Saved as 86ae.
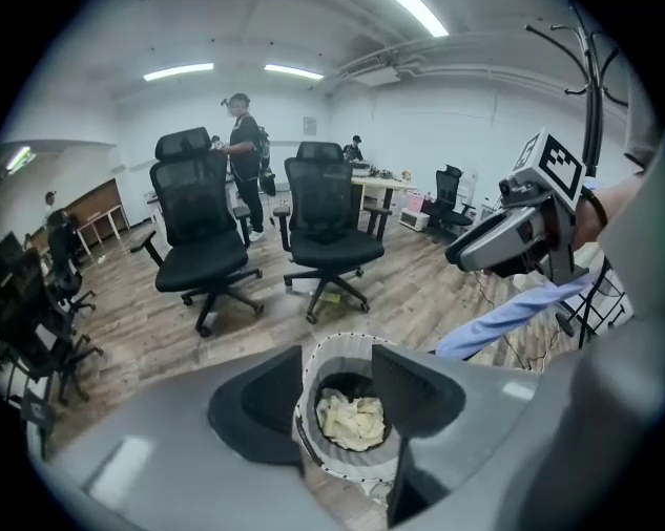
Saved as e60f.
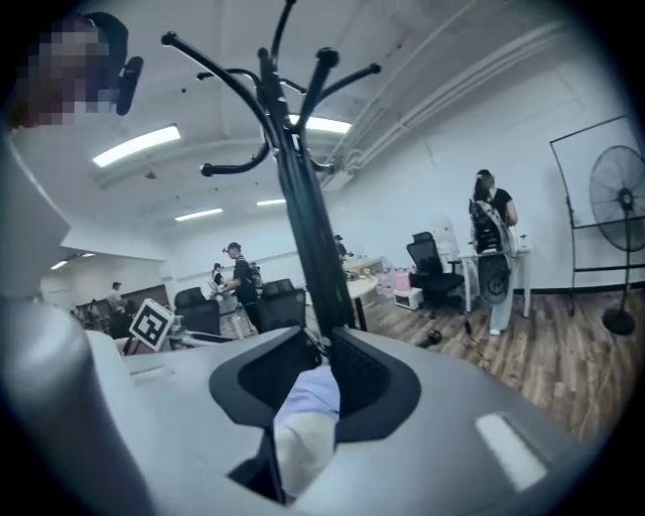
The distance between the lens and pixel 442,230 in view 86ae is two hundred twenty-seven centimetres.
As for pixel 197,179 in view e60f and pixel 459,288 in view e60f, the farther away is pixel 197,179 in view e60f.
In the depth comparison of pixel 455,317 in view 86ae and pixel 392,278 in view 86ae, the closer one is pixel 455,317 in view 86ae.
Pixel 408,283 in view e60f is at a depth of two hundred twelve centimetres.
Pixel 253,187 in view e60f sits three hundred seventy-two centimetres from the camera.
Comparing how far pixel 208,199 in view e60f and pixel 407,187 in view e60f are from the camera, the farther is pixel 208,199 in view e60f.
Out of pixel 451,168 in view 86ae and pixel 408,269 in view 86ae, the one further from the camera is pixel 451,168 in view 86ae.
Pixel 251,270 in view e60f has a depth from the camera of two hundred ten centimetres.
